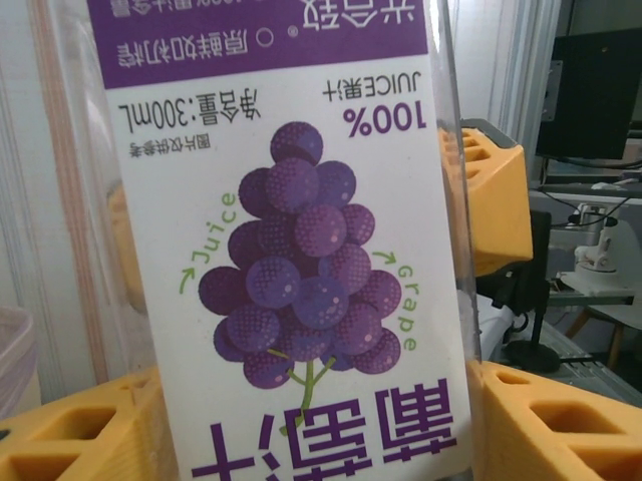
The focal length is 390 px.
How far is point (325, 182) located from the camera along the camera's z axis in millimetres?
62

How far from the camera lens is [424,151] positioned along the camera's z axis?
0.064m

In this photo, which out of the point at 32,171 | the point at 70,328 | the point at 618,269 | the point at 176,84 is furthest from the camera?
the point at 618,269

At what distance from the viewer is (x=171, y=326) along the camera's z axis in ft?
0.205

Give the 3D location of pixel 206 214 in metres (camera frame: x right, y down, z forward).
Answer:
(-0.017, -0.004, 0.061)

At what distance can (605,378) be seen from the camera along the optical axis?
817mm

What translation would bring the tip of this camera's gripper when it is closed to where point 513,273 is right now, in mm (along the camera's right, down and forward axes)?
(238, 9, 381)

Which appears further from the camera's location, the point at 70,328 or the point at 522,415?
the point at 70,328

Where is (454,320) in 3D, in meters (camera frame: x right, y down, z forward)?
(0.025, 0.015, 0.071)

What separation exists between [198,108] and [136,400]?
0.176ft

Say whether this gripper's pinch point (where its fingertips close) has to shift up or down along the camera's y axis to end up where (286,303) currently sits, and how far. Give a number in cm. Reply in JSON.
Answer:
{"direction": "up", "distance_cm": 2.4}

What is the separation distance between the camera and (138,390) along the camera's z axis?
0.067 meters

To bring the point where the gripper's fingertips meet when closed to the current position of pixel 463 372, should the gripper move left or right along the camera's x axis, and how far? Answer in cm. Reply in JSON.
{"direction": "right", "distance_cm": 2.7}

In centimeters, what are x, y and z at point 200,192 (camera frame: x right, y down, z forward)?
(-1.8, -0.7, 6.1)

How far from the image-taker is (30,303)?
0.705 m

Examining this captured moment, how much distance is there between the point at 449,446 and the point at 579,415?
0.024 m

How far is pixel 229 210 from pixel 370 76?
1.20 inches

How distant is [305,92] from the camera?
2.37 inches

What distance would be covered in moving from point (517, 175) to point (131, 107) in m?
0.102

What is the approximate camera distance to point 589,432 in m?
0.069

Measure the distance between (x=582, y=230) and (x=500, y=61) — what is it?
1.347ft

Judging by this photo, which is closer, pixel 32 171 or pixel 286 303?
pixel 286 303

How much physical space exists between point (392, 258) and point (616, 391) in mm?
973

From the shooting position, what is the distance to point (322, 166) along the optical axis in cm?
6.2

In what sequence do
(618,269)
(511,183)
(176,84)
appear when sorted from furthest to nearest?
(618,269)
(511,183)
(176,84)

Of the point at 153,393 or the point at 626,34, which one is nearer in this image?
the point at 153,393

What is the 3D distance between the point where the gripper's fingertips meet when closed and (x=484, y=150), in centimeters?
8.5
